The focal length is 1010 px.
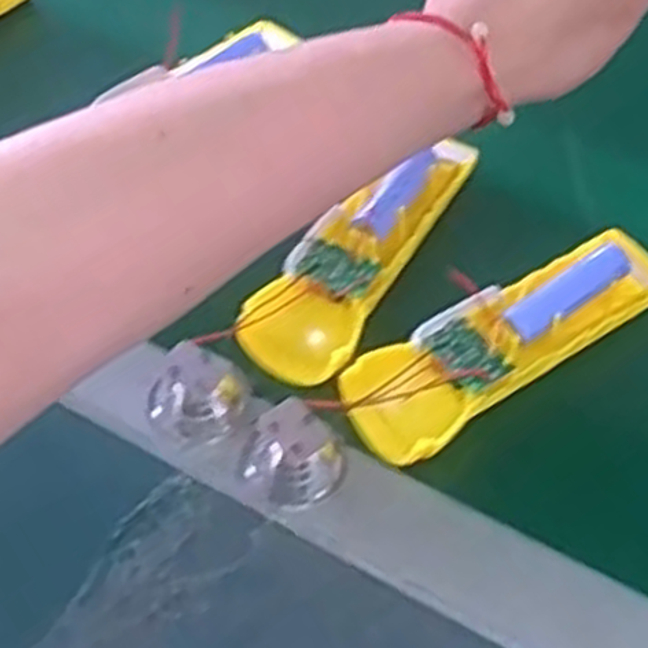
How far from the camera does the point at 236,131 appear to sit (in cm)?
28.4

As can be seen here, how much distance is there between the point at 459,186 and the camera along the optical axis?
512 mm

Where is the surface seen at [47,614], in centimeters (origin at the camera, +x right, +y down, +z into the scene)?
(-10.4, 10.9, 39.1)

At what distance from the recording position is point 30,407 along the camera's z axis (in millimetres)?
275

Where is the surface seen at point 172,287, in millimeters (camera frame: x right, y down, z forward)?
(-42, -10, 281)

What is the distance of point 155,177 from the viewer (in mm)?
269

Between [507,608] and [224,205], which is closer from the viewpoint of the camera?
[224,205]

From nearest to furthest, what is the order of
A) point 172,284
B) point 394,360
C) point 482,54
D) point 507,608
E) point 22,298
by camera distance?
point 22,298, point 172,284, point 482,54, point 507,608, point 394,360

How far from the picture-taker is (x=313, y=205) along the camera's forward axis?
313 mm

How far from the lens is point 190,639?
1.262ft

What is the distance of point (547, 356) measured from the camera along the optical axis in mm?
439

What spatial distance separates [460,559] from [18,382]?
20.0 cm

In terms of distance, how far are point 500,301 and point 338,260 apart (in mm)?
76

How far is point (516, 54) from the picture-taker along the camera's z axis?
33.3cm

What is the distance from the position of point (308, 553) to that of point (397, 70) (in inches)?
7.57

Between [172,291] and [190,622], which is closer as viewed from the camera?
[172,291]

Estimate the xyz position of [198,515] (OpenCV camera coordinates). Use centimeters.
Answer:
(-5.0, 7.7, 41.2)

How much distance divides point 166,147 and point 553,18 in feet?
0.483

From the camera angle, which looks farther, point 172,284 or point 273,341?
point 273,341

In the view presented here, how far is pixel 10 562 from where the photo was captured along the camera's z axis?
399 millimetres

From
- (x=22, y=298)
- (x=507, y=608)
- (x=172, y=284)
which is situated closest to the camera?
(x=22, y=298)

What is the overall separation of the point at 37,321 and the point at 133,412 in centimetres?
18.3

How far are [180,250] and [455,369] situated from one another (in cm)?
18.0
